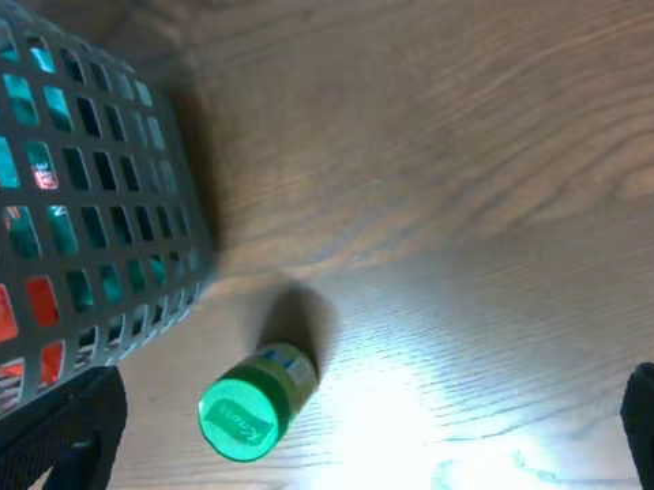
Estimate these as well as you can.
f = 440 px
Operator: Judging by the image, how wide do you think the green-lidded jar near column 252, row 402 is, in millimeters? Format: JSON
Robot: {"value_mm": 60}
